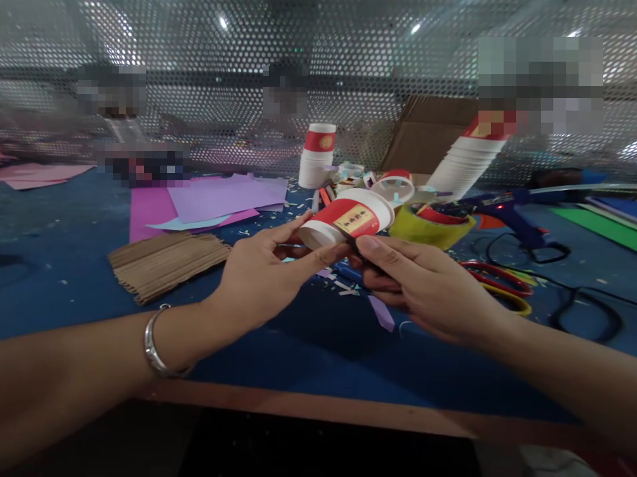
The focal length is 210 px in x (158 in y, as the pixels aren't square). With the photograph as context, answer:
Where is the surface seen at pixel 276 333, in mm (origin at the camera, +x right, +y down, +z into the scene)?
(-41, 123, 200)

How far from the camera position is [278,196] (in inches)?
17.91

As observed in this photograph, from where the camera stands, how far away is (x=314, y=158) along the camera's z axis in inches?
17.73

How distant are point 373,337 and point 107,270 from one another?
0.325 m

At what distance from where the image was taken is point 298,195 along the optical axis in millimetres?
465

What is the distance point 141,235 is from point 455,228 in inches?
18.29

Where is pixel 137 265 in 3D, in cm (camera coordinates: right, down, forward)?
(-23.1, 4.6, 23.4)

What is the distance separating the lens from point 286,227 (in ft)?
0.645

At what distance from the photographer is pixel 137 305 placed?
0.195 metres

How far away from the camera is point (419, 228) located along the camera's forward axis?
32.9 cm

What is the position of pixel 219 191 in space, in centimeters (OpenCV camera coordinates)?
(-22.4, -14.0, 44.1)

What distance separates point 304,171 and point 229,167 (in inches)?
10.00

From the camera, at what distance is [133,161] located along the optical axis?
0.411m

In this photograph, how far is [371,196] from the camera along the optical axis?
0.695 feet

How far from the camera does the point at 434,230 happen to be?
12.55 inches

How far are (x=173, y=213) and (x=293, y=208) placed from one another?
22.6 centimetres
